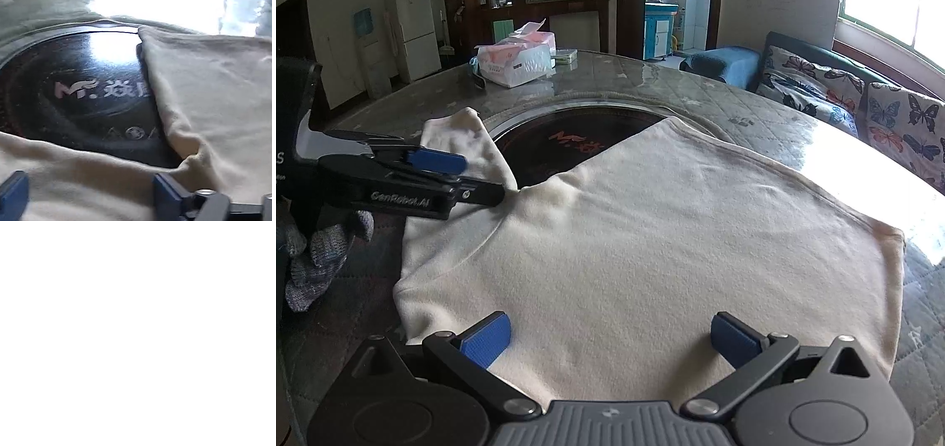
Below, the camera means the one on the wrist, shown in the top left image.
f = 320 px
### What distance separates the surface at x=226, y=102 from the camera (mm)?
I'd estimate 245 millimeters.

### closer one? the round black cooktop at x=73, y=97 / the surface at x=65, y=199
That would be the surface at x=65, y=199.

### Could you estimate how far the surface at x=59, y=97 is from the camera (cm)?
Around 23.6 centimeters.

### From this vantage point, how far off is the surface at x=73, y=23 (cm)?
I'd say 34.4 centimeters.

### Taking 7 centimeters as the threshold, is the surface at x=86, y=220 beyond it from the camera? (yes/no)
yes

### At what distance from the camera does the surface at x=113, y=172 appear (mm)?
The surface at x=113, y=172 sits about 171 millimeters away.

